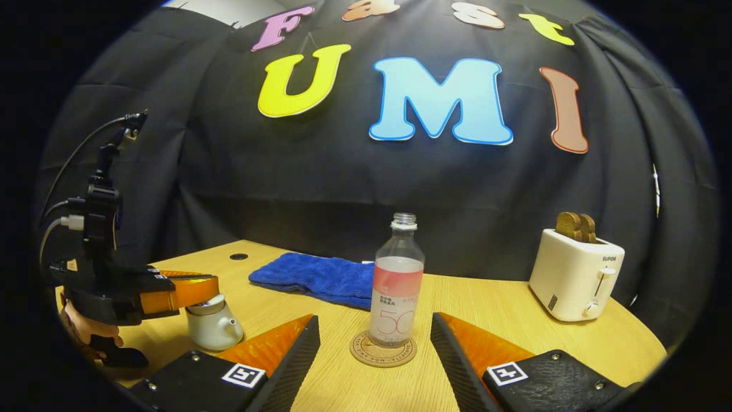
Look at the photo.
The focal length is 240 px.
pixel column 504, row 239 z distance from camera ... 46.0cm
camera range gap pixel column 268, row 114 over pixel column 439, row 105 ... 14.6cm
pixel column 371, row 366 observed depth ... 20.8cm
